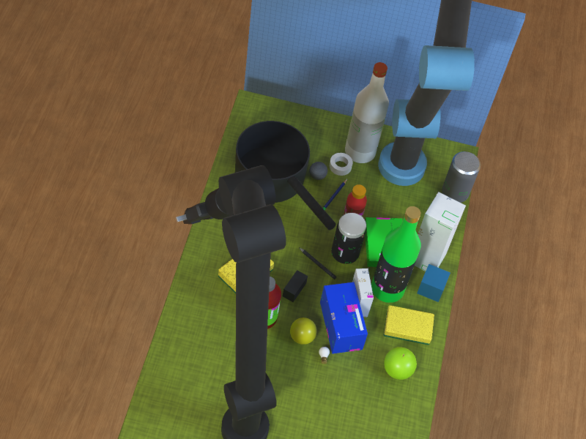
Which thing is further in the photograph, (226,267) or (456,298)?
(456,298)

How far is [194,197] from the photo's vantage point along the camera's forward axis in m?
3.57

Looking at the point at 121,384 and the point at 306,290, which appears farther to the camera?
the point at 121,384

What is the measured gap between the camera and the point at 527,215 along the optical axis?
366.5 cm

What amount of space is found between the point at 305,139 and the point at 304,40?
1.012 feet

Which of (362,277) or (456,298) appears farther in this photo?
(456,298)

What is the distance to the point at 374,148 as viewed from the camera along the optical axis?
2.58 metres

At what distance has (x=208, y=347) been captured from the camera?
7.534ft

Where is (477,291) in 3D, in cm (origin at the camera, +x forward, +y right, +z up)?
(347.8, 58.9, -23.1)

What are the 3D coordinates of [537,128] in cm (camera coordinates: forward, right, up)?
(388.3, 87.3, 32.6)

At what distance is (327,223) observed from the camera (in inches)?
92.73

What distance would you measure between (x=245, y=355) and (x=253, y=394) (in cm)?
12.8

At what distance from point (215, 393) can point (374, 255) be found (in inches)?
18.97

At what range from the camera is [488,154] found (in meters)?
3.80

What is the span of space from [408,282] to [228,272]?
39.2cm

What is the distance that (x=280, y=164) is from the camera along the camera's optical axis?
8.455 feet

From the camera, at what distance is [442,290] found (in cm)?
237.2

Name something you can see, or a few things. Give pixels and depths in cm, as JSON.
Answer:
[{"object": "jar", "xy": [349, 238], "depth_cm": 235.8}, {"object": "bottle", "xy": [356, 200], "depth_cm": 242.9}]
